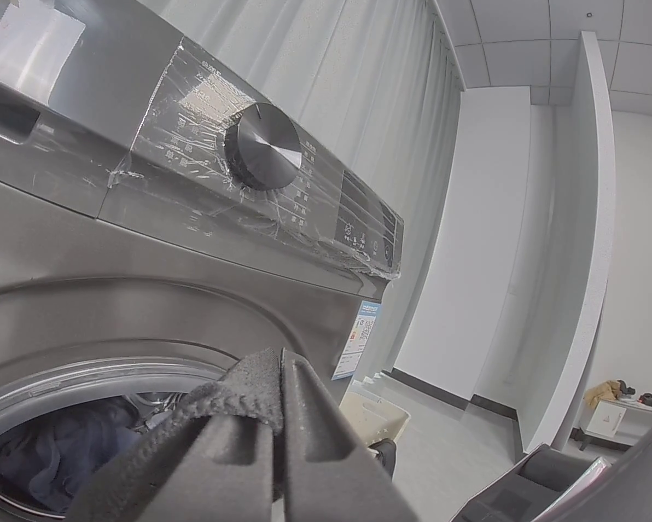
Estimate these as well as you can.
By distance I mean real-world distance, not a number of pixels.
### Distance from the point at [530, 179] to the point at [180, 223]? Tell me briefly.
Close to 2.87 m.

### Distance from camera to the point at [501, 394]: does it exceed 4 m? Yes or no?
No.

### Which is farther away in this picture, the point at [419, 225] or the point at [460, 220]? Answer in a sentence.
The point at [460, 220] is further away.

